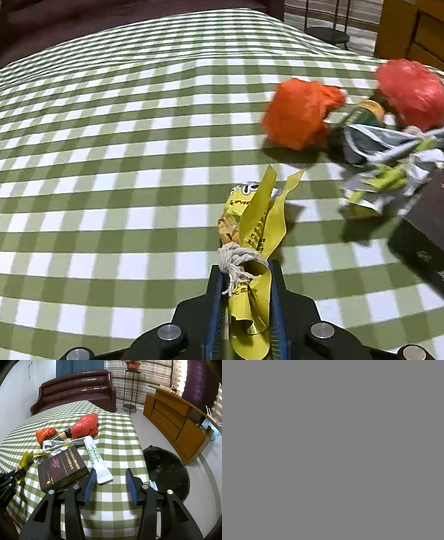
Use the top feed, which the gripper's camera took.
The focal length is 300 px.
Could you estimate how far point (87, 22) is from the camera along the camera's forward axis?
1.466 m

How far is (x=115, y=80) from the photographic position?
0.277 metres

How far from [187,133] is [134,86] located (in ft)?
0.332

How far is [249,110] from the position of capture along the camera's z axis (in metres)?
0.222

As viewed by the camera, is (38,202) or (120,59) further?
(120,59)

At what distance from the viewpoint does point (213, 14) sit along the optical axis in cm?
48.9

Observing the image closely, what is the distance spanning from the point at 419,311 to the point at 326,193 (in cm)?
8.2

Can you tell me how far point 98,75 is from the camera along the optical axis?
294 millimetres

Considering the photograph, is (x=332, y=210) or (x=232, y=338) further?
(x=332, y=210)

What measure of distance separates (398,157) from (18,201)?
0.244 meters

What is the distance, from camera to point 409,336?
10.1cm

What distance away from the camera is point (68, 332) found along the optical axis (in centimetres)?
11.2

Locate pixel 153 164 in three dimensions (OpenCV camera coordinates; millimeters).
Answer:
(-43, -10, 186)

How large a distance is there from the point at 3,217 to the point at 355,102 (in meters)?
0.282

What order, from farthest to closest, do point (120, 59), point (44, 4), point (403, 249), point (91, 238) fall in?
1. point (44, 4)
2. point (120, 59)
3. point (91, 238)
4. point (403, 249)

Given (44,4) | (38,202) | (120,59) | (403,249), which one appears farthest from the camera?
(44,4)

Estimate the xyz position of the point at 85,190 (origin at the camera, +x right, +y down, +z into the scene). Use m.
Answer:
(-0.085, 0.006, 0.174)

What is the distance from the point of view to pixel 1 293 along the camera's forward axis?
0.124m

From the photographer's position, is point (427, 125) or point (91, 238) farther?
point (427, 125)

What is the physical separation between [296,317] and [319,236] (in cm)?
6.9

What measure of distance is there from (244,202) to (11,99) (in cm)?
32.7

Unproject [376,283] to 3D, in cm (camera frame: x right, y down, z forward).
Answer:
(7.2, 4.8, 12.1)

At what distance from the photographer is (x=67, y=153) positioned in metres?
0.202
